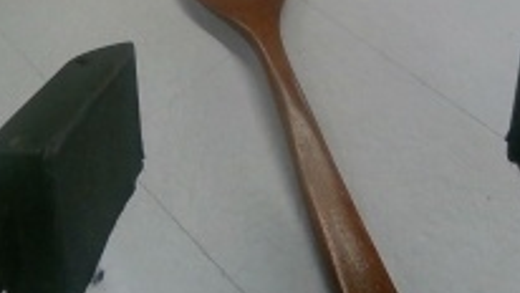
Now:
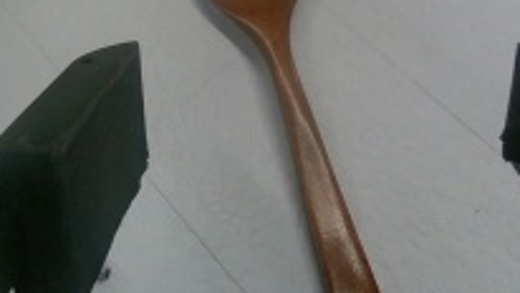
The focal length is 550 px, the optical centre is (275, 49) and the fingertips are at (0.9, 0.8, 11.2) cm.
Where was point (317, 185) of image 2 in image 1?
[316, 177]
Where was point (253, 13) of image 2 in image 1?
[243, 14]
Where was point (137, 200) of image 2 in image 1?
[131, 200]
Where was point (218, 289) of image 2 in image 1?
[213, 288]
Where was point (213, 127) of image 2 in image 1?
[204, 124]
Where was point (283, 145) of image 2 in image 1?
[278, 138]
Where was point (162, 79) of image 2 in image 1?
[149, 80]
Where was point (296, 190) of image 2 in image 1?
[294, 183]
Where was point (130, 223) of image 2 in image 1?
[121, 223]
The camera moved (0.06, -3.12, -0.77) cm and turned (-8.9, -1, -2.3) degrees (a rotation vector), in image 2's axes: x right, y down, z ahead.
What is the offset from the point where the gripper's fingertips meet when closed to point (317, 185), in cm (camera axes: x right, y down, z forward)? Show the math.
Match in image 1: (316, 177)
Lens distortion: small
Corrected for the turn = (316, 177) rotated by (8.9, 1, 2.3) degrees = (321, 91)
Parallax in y = 91 − 185 = -94 px
Pixels from centre = 91 − 49 = 42 px
Depth = (focal length × move down − pixels from centre × move ahead) ÷ parallax = (550 × (-3.12) − 42 × (-0.77)) ÷ (-94) = (-1716 − (-32.34)) ÷ (-94) = -1683.66 ÷ (-94) = 17.9 cm
Right of the camera = (x − centre x) × depth ÷ focal length = (317 − 275) × 17.9 ÷ 550 = 1.4 cm
Down from the camera = (y − centre y) × depth ÷ focal length = (185 − 49) × 17.9 ÷ 550 = 4.4 cm
From the fingertips = (right, down, depth) − fingertips = (1.4, 4.4, 17.9) − (0.9, 0.8, 11.2) = (0.5, 3.6, 6.7) cm
Between the fingers? no
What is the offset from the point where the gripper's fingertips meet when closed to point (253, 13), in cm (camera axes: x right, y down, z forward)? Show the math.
Match in image 1: (243, 14)
Lens distortion: small
Corrected for the turn = (243, 14) rotated by (8.9, 1, 2.3) degrees = (255, -74)
Parallax in y = -74 − 13 = -87 px
Pixels from centre = -74 − 49 = -123 px
Depth = (focal length × move down − pixels from centre × move ahead) ÷ parallax = (550 × (-3.12) − (-123) × (-0.77)) ÷ (-87) = (-1716 − 94.71) ÷ (-87) = -1810.71 ÷ (-87) = 20.8 cm
Right of the camera = (x − centre x) × depth ÷ focal length = (253 − 275) × 20.8 ÷ 550 = -0.8 cm
Down from the camera = (y − centre y) × depth ÷ focal length = (13 − 49) × 20.8 ÷ 550 = -1.4 cm
From the fingertips = (right, down, depth) − fingertips = (-0.8, -1.4, 20.8) − (0.9, 0.8, 11.2) = (-1.7, -2.2, 9.6) cm
Between the fingers? no
